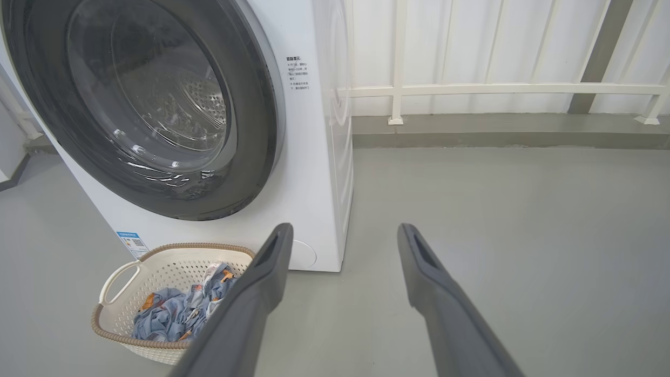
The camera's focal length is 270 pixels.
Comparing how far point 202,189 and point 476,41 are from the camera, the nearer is point 202,189.
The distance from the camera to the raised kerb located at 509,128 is 44 inches.
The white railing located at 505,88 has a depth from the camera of 42 inches.
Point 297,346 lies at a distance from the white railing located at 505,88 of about 47 inches.
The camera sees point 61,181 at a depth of 47 inches.
